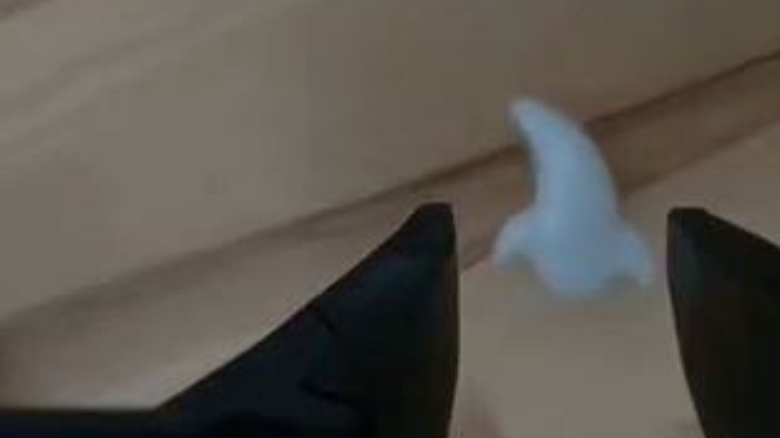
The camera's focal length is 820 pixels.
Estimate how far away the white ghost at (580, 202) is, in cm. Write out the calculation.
True size: about 2.6 cm
Edges: (569, 296), (588, 138)
Apparent size = sqrt((588 - 569)^2 + (296 - 138)^2) = 159 px
Distance = focal length * true size / apparent size = 820 * 2.6 / 159 = 13.4 cm
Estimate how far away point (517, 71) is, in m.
0.132
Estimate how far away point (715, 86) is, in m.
0.130
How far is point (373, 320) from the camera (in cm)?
7.2
